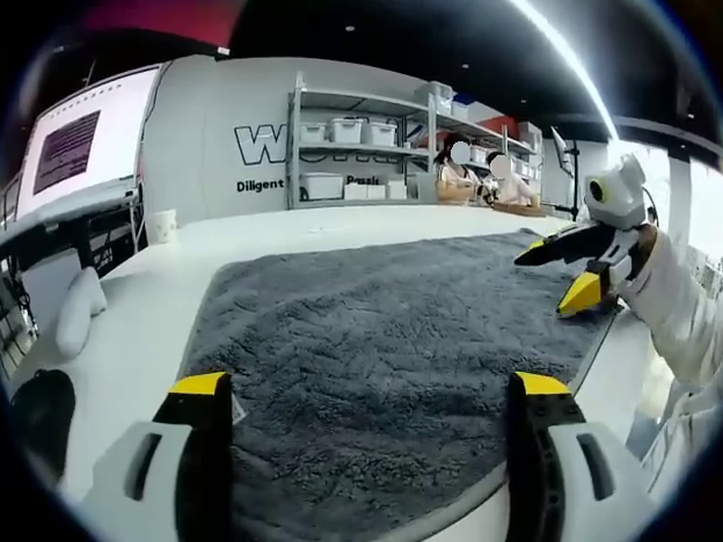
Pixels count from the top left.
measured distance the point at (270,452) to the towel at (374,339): 0.3 feet.
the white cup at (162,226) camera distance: 1.6 feet.
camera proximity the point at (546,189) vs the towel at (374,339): The towel at (374,339).
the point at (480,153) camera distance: 9.6 feet.
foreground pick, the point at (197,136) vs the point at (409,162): The point at (197,136).
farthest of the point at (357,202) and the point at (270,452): The point at (357,202).
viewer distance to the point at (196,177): 6.8 feet.
